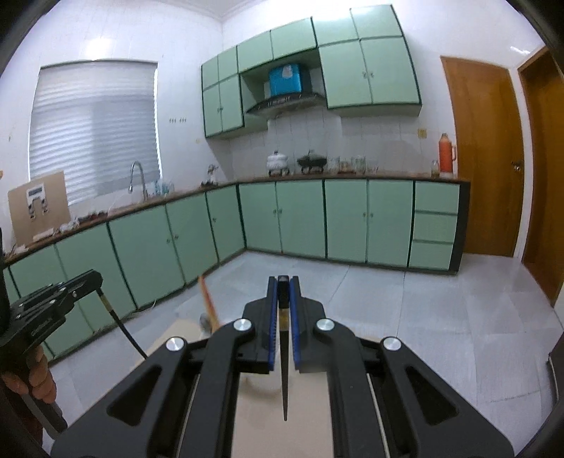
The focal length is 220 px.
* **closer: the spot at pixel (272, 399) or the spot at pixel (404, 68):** spot at pixel (272, 399)
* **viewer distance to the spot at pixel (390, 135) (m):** 1.7
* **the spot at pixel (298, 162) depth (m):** 2.0
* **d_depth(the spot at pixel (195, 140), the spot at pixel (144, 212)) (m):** 0.9
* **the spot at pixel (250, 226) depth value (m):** 2.3
